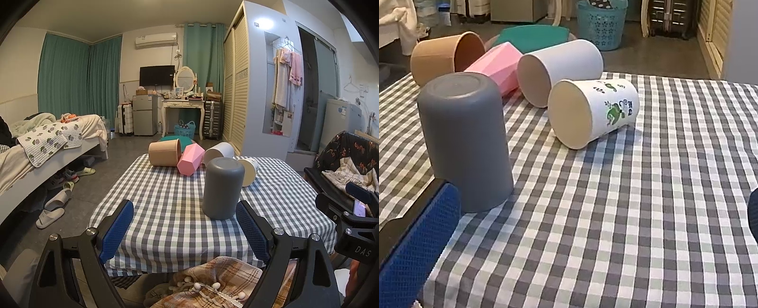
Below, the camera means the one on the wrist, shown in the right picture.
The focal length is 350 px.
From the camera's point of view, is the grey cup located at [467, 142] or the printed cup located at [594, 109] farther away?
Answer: The printed cup.
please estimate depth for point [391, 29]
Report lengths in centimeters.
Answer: Approximately 153.8 centimeters.
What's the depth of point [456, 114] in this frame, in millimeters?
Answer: Approximately 239 millimeters.
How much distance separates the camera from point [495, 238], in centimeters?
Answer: Approximately 25.6 centimeters.
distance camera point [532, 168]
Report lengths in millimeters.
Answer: Approximately 334 millimeters.
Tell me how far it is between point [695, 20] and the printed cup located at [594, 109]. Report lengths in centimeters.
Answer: Approximately 245.8 centimeters.
